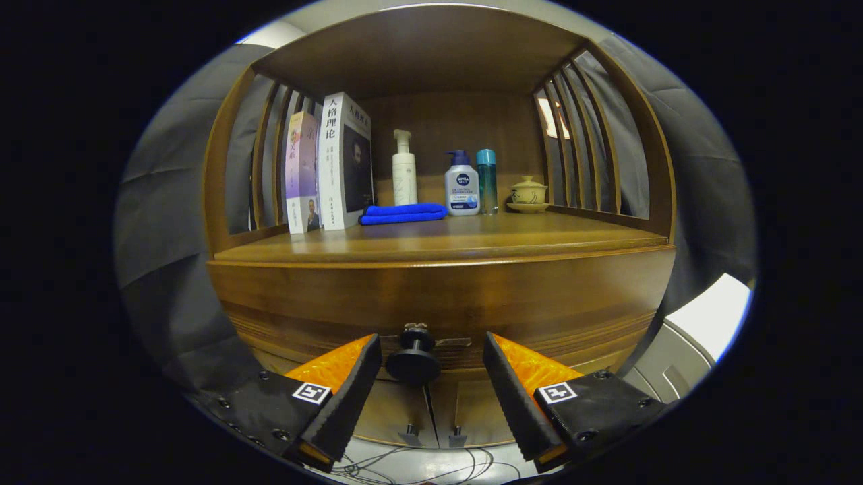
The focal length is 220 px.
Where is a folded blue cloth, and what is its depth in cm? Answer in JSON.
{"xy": [404, 213], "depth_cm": 33.1}
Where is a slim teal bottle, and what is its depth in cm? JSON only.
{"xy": [486, 178], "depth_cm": 36.9}
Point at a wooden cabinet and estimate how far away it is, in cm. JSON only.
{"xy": [438, 296], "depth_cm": 15.0}
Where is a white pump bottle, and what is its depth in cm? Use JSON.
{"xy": [404, 172], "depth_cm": 36.6}
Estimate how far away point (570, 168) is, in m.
0.338
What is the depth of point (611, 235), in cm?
16.0
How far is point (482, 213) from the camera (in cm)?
39.4
